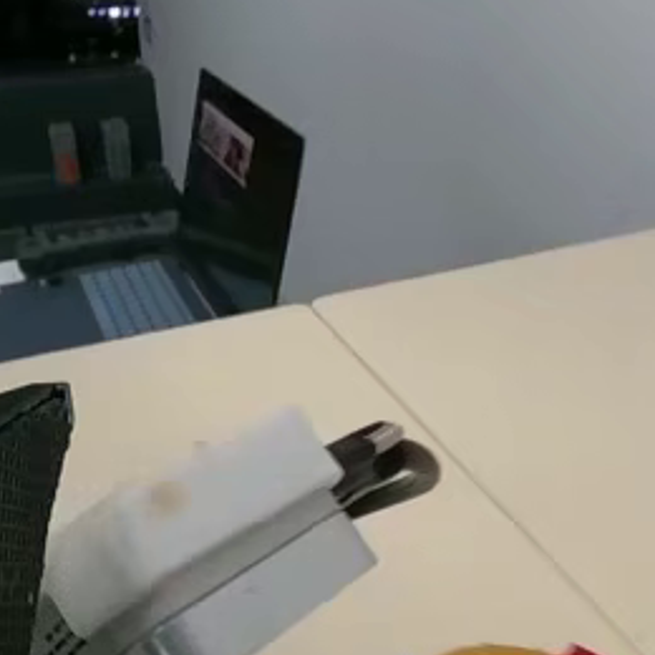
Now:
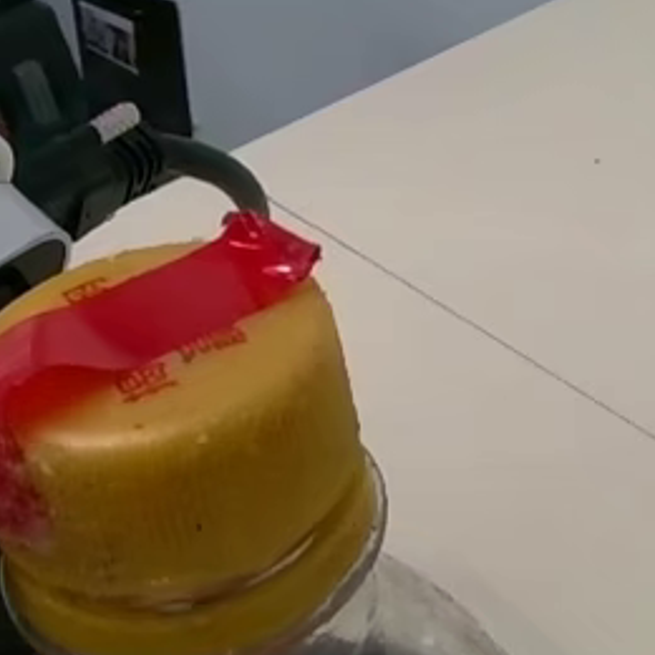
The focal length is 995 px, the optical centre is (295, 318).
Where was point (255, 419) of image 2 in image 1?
moved
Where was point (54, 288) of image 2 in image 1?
moved
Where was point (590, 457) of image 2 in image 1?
out of view
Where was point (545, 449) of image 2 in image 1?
out of view
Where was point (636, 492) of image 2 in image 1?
out of view
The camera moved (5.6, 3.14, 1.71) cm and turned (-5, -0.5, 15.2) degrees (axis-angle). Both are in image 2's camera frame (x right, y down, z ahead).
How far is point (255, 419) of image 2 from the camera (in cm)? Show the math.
Same point in image 1: it moved, so can't triangulate
Depth by eye ≈ 6.6 cm
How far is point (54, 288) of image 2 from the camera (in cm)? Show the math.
Same point in image 1: it moved, so can't triangulate
Depth by eye ≈ 7.8 cm
